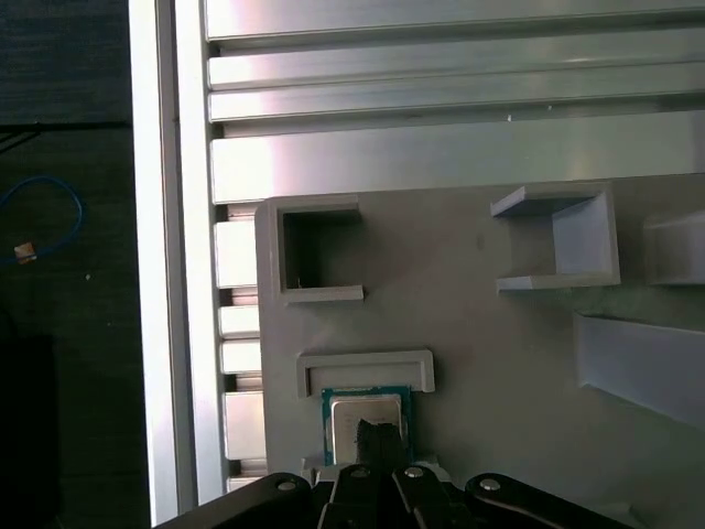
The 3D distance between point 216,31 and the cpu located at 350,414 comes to 0.19 m.
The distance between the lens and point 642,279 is 0.20 m.
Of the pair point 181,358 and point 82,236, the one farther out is point 82,236.
